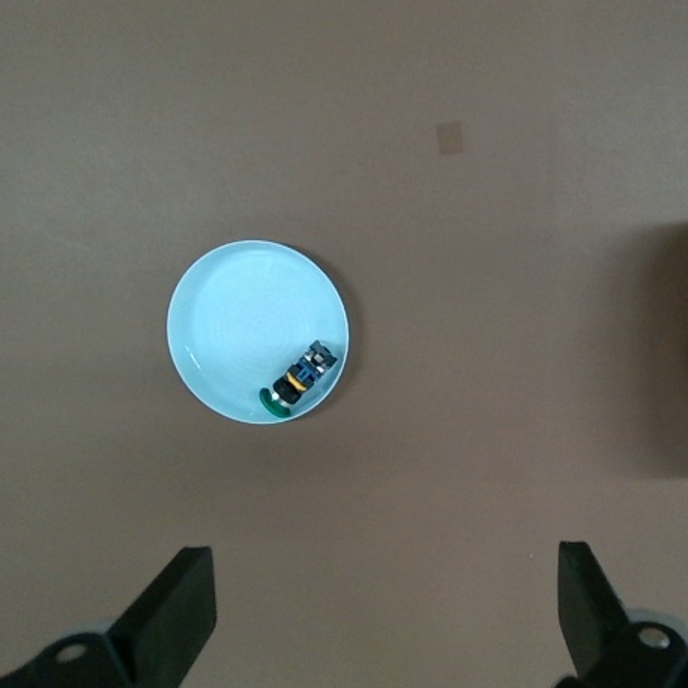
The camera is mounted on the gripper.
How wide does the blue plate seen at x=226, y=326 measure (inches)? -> 7.4 in.
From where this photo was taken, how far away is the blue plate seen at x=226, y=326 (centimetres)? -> 59.8 cm.
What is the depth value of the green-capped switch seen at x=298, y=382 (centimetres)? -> 56.2 cm.
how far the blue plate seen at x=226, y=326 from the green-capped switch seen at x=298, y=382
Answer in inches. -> 4.1 in.
